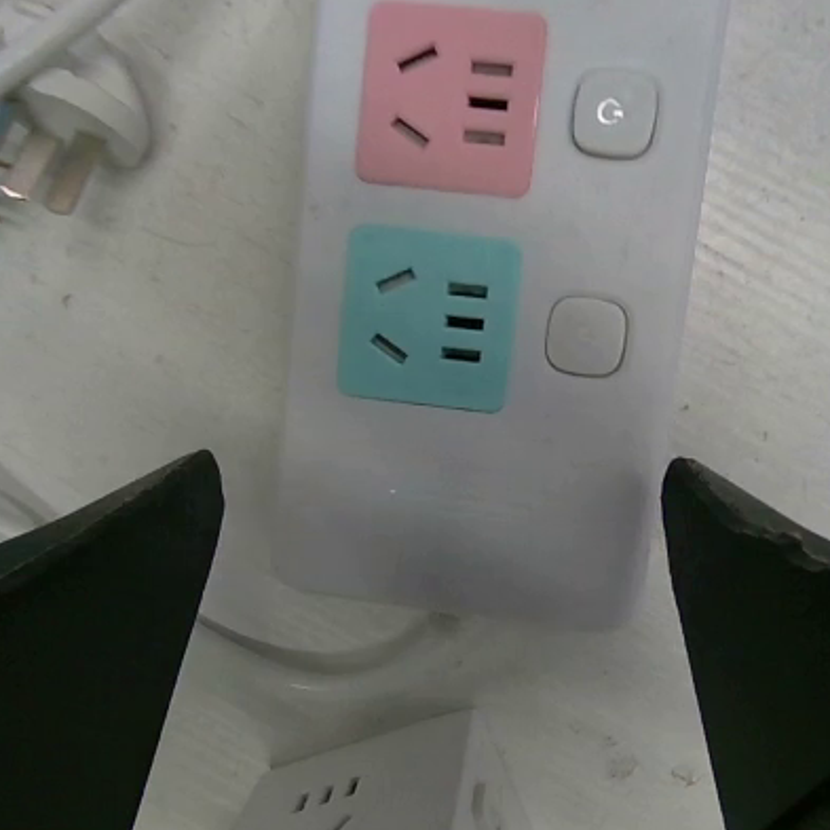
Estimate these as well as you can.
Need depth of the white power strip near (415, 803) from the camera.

17.0 centimeters.

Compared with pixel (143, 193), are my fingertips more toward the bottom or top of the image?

Bottom.

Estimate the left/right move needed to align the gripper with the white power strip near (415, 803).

0.6 centimeters left.

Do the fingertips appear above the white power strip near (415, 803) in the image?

Yes.

